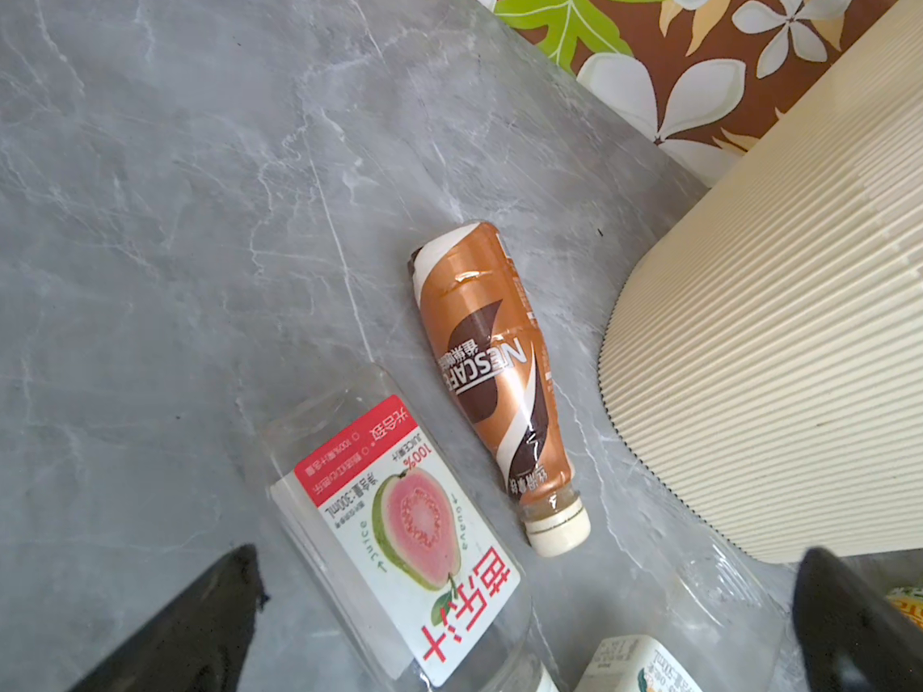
Robot self-check: advance 0.031 meters in gripper direction; still short of the guava bottle at 410,563?
=> yes
How much space is there between your fingertips and the brown bottle at 480,324 (meters)? No need to be exact.
=> 0.18
Looking down from my wrist, is the guava bottle at 410,563 off to my left?
=> yes
